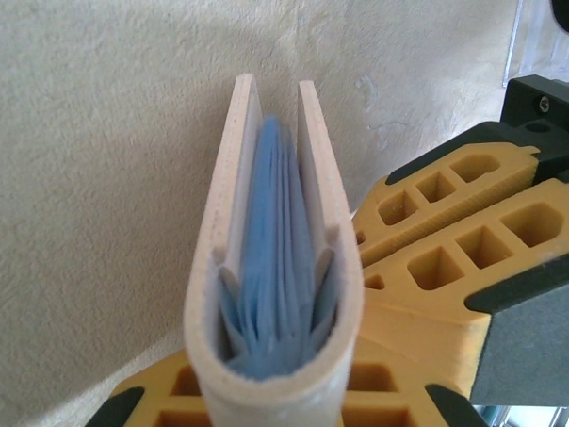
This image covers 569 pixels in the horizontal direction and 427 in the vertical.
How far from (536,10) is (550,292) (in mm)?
230

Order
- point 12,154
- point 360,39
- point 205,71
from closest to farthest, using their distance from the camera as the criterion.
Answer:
point 12,154, point 205,71, point 360,39

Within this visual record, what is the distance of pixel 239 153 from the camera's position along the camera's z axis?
0.070 metres

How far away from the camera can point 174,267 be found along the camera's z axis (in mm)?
93

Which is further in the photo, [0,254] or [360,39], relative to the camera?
[360,39]

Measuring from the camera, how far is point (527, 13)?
0.213 meters

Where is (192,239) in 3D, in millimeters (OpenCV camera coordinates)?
(-24, 7, 94)

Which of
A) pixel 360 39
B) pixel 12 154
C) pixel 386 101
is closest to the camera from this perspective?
pixel 12 154

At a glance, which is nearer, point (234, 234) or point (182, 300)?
point (234, 234)

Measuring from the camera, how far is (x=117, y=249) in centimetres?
8.0

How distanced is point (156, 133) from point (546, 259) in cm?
8.5

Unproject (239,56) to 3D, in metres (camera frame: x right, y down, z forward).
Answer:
(-0.011, -0.038, 0.087)

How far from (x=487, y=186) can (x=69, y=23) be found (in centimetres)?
9.9

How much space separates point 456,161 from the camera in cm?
10.6

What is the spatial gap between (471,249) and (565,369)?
34 millimetres

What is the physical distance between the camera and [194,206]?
91 millimetres

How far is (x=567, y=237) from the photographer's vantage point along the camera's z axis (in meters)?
0.076

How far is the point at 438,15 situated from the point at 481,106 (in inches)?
3.32

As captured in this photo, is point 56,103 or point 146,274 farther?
point 146,274

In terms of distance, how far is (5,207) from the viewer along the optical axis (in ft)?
0.205

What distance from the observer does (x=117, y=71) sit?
0.224 feet

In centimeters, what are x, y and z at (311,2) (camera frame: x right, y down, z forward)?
(0.7, -5.7, 9.7)

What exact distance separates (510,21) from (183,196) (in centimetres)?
21.3
